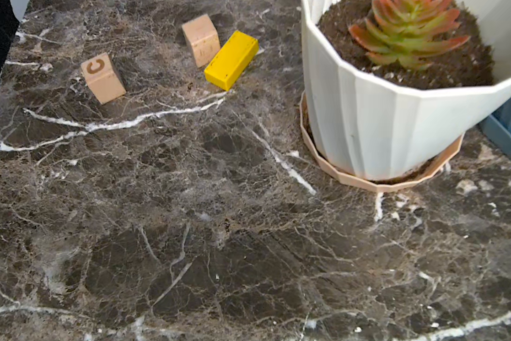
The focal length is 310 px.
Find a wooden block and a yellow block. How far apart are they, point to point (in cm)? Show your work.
Wooden block: pixel (202, 37), depth ~ 30.6 cm
Yellow block: pixel (229, 62), depth ~ 31.0 cm
Difference in the image plane ~ 3.5 cm
Depth difference = 31.0 - 30.6 = 0.4 cm
Straight-line distance = sqrt(difference in the image plane**2 + depth difference**2) = sqrt(3.5**2 + 0.4**2) = 3.5 cm
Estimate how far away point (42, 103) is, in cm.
34.1
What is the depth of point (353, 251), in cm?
24.9
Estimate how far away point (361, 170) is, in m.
0.237
